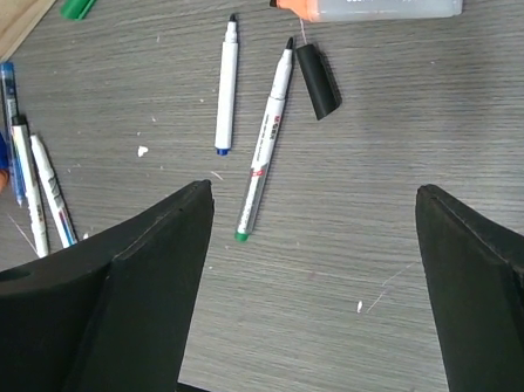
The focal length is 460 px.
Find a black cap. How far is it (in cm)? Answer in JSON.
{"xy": [321, 89], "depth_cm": 25.4}
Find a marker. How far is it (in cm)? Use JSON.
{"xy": [277, 98], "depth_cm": 26.8}
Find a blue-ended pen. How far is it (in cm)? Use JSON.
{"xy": [6, 75], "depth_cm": 36.3}
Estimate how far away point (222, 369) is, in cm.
34.4
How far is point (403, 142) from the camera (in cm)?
25.1
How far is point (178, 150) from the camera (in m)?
0.316
